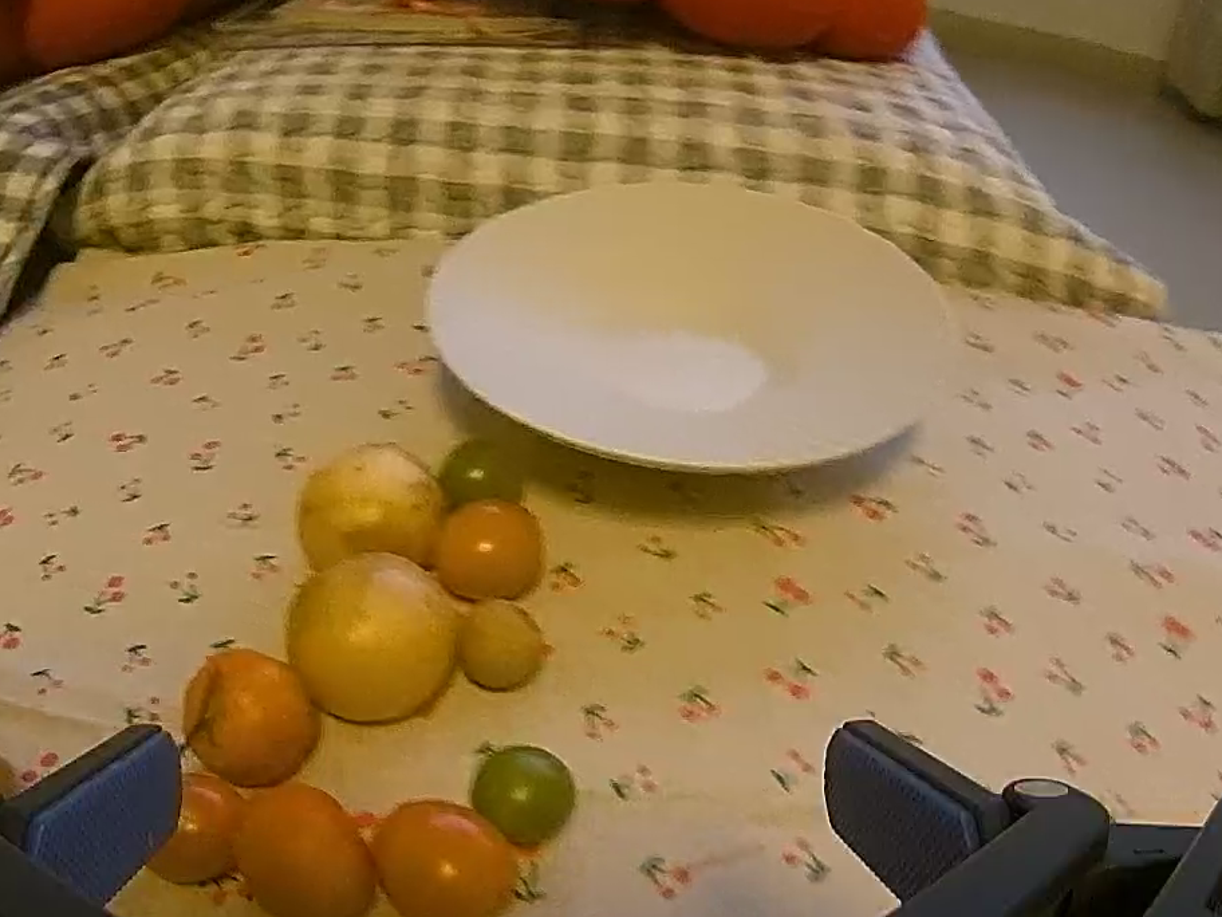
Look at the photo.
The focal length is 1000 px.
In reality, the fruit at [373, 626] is 1.9 inches wide.
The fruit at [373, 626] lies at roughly 11.0 inches from the camera.
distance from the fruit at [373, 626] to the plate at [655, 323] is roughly 8.5 inches
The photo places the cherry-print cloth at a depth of 12.9 inches.
